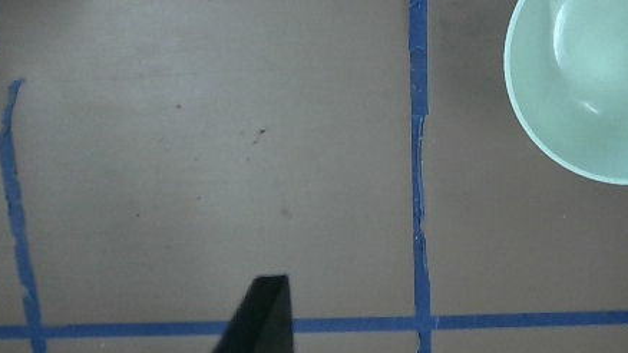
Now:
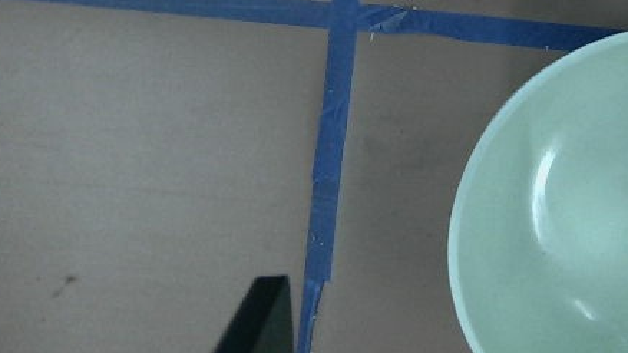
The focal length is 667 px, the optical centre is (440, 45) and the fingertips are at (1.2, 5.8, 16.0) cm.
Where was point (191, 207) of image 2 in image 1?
[333, 76]
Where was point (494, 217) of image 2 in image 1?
[530, 56]
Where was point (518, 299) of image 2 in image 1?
[550, 105]
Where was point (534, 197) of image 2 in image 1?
[555, 43]
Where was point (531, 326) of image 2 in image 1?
[560, 120]
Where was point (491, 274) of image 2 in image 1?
[533, 92]
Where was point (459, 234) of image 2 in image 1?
[510, 65]
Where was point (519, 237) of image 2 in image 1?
[548, 68]
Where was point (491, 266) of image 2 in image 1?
[531, 86]
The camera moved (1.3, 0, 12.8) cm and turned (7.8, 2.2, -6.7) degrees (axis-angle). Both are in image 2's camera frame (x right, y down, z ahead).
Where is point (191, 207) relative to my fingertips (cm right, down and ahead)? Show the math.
Match in image 1: (333, 76)
Lens distortion: small
Without the rotation = (333, 76) rotated by (-7.8, -2.2, 6.7) degrees = (296, 154)
Disparity in x = 296 − 191 = 105 px
Pixels from centre = 296 − 440 = -144 px
Depth = (focal length × move right − pixels from centre × move ahead) ÷ disparity = (667 × 1.3 − (-144) × 12.8) ÷ 105 = (867.1 − (-1843.2)) ÷ 105 = 2710.3 ÷ 105 = 25.8 cm
Right of the camera = (x − centre x) × depth ÷ focal length = (191 − 440) × 25.8 ÷ 667 = -9.6 cm
Down from the camera = (y − centre y) × depth ÷ focal length = (207 − 45) × 25.8 ÷ 667 = 6.3 cm
Offset = (right, down, depth) − fingertips = (-9.6, 6.3, 25.8) − (1.2, 5.8, 16.0) = (-10.8, 0.5, 9.8) cm
Is that point where the fingertips would close? no
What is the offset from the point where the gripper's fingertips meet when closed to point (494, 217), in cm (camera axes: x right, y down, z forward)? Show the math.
Match in image 1: (530, 56)
Lens distortion: small
Without the rotation = (530, 56) rotated by (-7.8, -2.2, 6.7) degrees = (498, 156)
Disparity in y = 156 − 217 = -61 px
Pixels from centre = 156 − 45 = 111 px
Depth = (focal length × move down − pixels from centre × move ahead) ÷ disparity = (667 × 0 − 111 × 12.8) ÷ (-61) = (0 − 1420.8) ÷ (-61) = -1420.8 ÷ (-61) = 23.3 cm
Right of the camera = (x − centre x) × depth ÷ focal length = (494 − 440) × 23.3 ÷ 667 = 1.9 cm
Down from the camera = (y − centre y) × depth ÷ focal length = (217 − 45) × 23.3 ÷ 667 = 6.0 cm
Offset = (right, down, depth) − fingertips = (1.9, 6.0, 23.3) − (1.2, 5.8, 16.0) = (0.7, 0.2, 7.3) cm
Is that point where the fingertips would close? no
